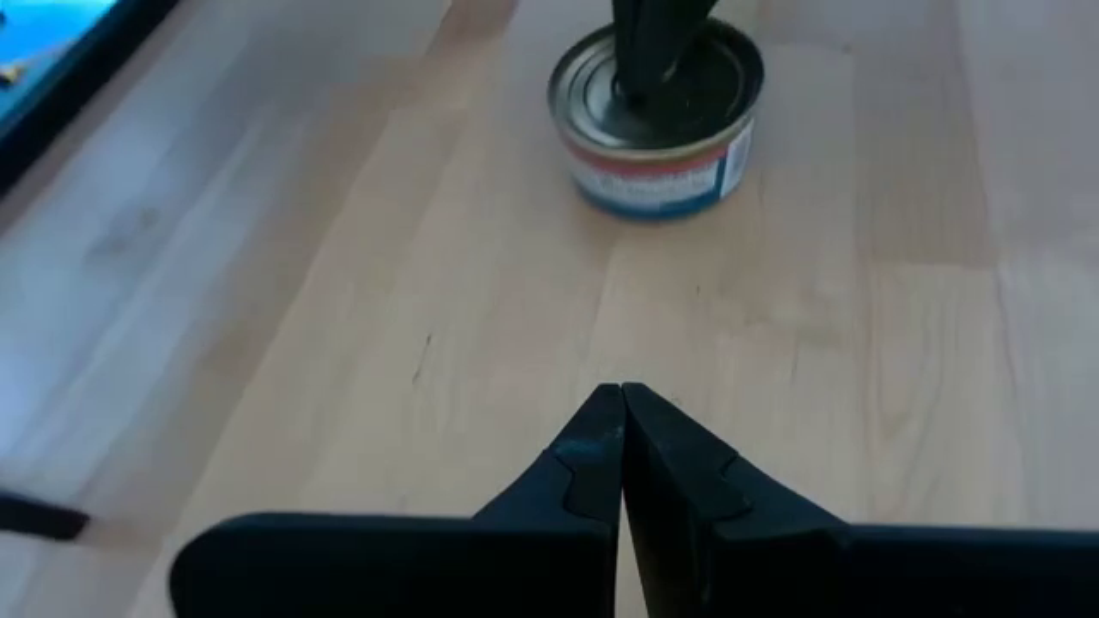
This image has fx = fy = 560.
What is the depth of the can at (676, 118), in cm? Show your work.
True size: about 7.3 cm
Opposite edges: (559, 128), (752, 112)
Size in the image = sqrt((752 - 559)^2 + (128 - 112)^2) = 194 px
Depth = focal length * true size / size in the image = 560 * 7.3 / 194 = 21.1 cm
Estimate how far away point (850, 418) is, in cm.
18.3
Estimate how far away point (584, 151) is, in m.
0.217
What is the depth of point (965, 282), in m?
0.200
